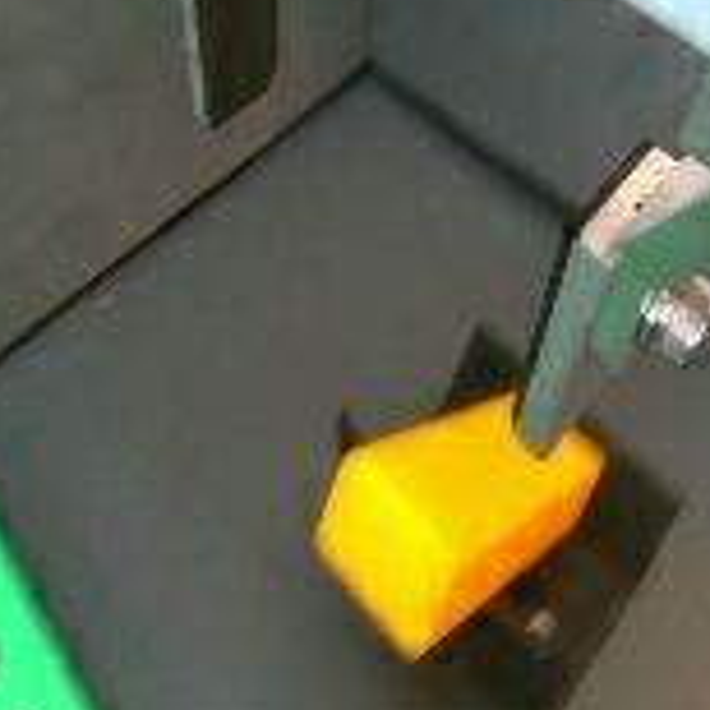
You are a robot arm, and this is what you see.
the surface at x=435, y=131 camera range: 52.8 centimeters
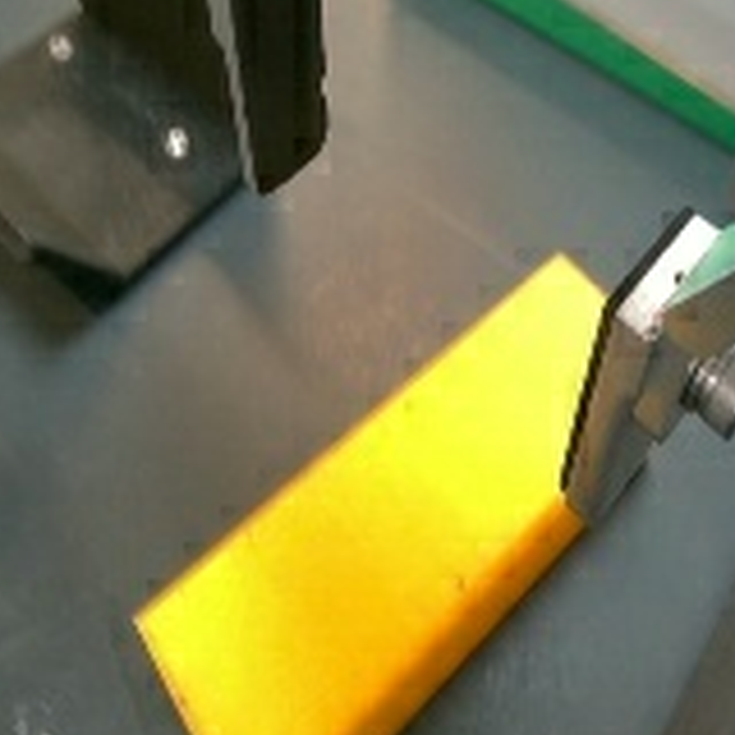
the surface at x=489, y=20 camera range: 35.0 centimeters
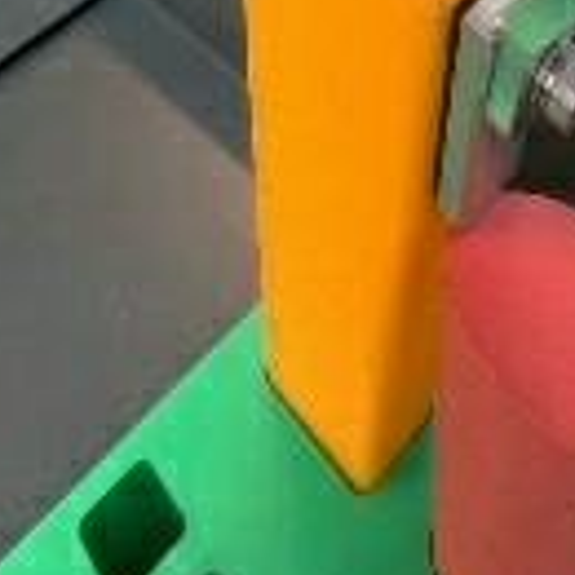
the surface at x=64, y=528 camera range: 22.8 centimeters
